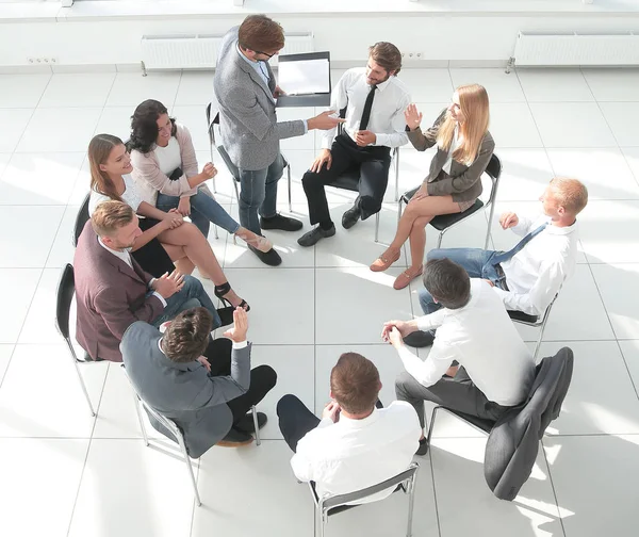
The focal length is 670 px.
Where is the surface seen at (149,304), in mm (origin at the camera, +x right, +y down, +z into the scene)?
(-750, 157, 2939)

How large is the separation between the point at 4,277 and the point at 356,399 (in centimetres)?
264

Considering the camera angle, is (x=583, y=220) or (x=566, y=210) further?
(x=583, y=220)

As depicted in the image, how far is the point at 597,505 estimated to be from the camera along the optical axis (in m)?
2.90

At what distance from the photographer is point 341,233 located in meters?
4.19

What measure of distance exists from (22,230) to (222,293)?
1520mm

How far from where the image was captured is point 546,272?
9.61ft

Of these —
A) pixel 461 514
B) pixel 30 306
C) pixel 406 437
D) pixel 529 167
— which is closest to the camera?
pixel 406 437

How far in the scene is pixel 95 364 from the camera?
11.3ft

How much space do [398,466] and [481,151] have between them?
1739mm

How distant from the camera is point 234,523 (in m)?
2.87

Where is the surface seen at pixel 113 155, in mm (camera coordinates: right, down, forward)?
(-952, -524, 3076)

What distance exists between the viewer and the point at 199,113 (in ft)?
16.8

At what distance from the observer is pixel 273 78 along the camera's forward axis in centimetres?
365

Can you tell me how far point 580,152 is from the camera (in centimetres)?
475

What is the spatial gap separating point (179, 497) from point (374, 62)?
7.77 feet

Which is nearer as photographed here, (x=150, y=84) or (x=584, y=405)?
(x=584, y=405)

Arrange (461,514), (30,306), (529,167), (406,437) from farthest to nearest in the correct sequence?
1. (529,167)
2. (30,306)
3. (461,514)
4. (406,437)

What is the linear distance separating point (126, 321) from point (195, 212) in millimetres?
1072

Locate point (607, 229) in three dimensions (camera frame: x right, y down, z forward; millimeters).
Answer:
(1806, -244, 4176)

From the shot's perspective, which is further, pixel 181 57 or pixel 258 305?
pixel 181 57

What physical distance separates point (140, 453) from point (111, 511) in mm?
293

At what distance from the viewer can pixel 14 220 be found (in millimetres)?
4281
